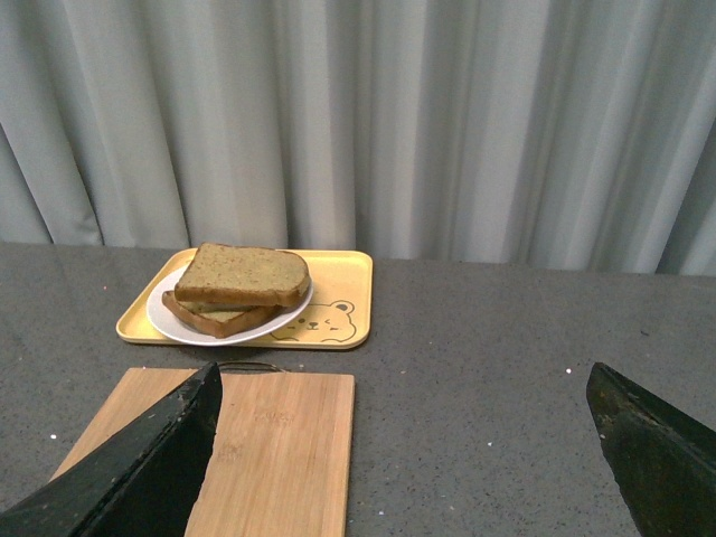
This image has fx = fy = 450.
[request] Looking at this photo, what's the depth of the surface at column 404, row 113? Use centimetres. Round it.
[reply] 61 centimetres
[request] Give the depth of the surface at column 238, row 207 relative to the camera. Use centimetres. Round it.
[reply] 67 centimetres
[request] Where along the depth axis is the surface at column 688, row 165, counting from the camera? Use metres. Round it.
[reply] 0.60 metres
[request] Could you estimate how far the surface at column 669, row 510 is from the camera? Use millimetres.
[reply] 77 millimetres
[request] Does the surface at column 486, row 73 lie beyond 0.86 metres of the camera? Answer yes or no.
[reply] no
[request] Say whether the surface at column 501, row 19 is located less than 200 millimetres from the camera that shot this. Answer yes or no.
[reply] no
